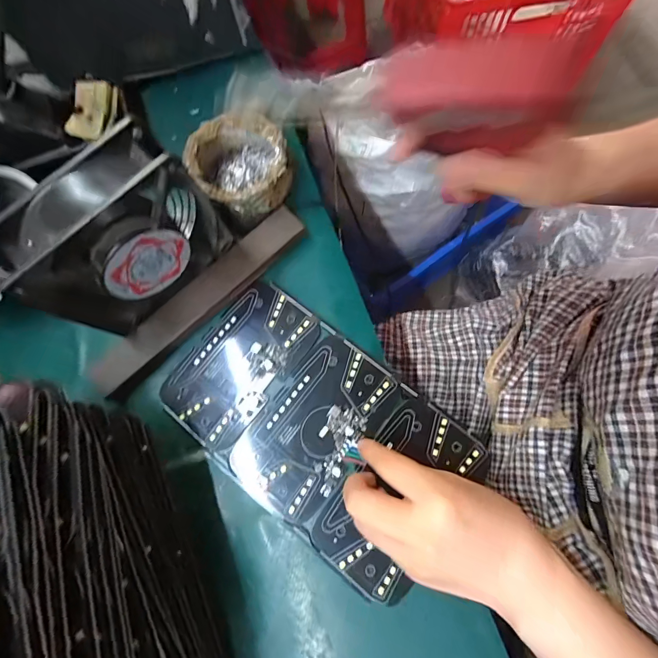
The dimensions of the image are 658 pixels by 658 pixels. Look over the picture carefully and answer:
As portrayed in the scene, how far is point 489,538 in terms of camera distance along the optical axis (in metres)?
0.187

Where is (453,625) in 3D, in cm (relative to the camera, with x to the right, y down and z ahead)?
(8.6, 20.5, 24.0)

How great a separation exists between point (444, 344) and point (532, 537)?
0.205 metres

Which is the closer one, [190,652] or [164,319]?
[190,652]

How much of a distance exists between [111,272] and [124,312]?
0.056 metres

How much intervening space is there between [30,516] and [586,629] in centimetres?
29.5

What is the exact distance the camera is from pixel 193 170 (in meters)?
0.285

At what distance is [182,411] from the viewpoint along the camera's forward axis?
27.5 centimetres

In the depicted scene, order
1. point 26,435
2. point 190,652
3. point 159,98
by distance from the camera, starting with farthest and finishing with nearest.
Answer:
point 159,98 > point 190,652 > point 26,435

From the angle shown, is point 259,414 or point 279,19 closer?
point 259,414

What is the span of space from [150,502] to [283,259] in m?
0.214

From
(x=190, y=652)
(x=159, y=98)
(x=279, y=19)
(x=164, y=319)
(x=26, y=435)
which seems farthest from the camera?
(x=279, y=19)

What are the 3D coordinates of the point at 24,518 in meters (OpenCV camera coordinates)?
(-0.139, 0.087, 0.159)

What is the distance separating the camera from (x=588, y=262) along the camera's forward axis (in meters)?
0.811

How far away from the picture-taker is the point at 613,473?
19.9 centimetres

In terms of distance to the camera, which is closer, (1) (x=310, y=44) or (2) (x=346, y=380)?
(2) (x=346, y=380)

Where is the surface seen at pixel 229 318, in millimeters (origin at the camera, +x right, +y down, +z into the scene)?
(-84, -9, 293)

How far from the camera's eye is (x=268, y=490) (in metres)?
0.260

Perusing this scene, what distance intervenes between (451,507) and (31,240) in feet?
0.909

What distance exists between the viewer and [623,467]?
0.636ft

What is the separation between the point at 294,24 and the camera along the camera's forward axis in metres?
1.368

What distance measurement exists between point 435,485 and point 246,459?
0.469 ft

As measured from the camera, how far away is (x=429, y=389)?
36.6 centimetres
